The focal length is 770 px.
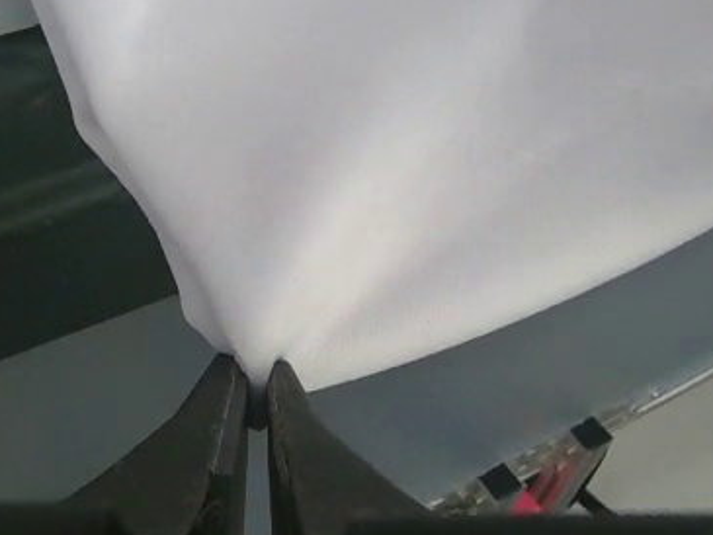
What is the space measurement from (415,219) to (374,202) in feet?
0.034

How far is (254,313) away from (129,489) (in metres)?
0.072

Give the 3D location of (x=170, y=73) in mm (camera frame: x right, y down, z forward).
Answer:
(-41, -43, 166)

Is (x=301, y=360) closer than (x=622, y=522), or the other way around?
(x=622, y=522)

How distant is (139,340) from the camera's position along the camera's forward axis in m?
0.306

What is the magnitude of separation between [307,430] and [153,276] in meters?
0.199

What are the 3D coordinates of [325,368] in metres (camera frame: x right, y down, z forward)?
(-0.007, 0.020, 0.155)

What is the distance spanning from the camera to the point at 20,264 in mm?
246

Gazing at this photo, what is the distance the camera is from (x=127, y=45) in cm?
16.4

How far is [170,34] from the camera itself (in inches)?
6.64

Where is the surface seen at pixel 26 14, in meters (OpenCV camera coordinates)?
(-0.086, -0.066, 0.192)

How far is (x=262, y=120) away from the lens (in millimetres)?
169

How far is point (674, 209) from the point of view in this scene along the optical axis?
0.658 ft

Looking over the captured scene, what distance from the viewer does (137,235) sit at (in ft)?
0.877

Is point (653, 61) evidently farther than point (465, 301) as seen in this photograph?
Yes

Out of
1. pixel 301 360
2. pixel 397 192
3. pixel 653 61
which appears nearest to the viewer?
pixel 301 360

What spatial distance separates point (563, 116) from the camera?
0.199 meters

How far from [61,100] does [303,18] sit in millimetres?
81

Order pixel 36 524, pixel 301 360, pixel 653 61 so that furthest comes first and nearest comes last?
pixel 653 61
pixel 301 360
pixel 36 524

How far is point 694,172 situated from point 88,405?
0.243 meters

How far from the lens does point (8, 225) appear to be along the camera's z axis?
0.233 metres

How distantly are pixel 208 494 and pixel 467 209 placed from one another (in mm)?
116

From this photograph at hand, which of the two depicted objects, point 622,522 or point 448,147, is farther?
point 448,147
